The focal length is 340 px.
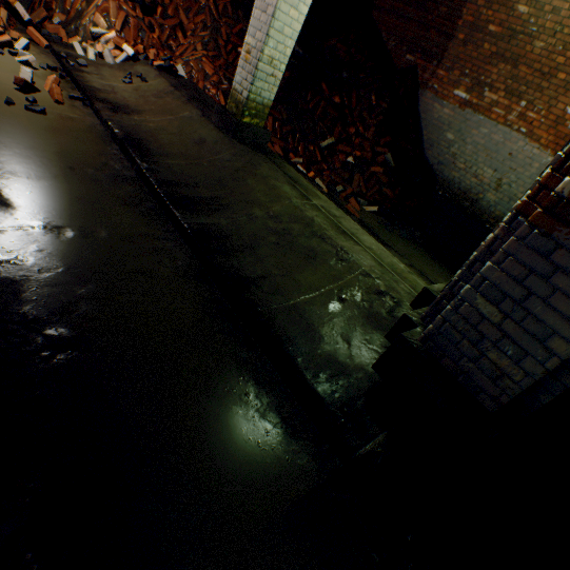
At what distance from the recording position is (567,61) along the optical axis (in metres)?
5.85

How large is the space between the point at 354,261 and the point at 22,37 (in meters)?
6.50

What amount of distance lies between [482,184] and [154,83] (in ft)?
21.4

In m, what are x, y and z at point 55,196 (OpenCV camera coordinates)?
(-1.95, -0.74, 2.97)

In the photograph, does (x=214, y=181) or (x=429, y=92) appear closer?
(x=214, y=181)

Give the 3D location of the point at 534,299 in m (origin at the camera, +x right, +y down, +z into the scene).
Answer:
(1.44, 0.09, 1.89)

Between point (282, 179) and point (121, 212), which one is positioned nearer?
point (121, 212)

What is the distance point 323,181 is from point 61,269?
5.37 meters

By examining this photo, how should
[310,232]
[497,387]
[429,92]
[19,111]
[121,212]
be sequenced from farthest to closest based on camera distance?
[429,92]
[19,111]
[310,232]
[121,212]
[497,387]

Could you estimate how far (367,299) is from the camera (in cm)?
307

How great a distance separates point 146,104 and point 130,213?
2.94 metres

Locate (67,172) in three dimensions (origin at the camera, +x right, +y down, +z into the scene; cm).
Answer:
(-207, -107, 335)

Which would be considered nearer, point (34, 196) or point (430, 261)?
point (34, 196)

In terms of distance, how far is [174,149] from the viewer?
4.46 metres

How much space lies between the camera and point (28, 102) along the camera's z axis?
164 inches

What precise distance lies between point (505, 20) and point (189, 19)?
609 centimetres

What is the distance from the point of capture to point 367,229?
545 cm

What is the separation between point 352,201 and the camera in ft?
21.7

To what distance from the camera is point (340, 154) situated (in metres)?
7.34

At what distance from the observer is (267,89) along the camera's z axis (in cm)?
475

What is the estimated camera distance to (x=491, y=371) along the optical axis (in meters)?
2.08

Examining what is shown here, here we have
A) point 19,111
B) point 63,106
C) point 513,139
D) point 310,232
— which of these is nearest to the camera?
point 310,232

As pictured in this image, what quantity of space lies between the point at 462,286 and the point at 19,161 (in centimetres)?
390
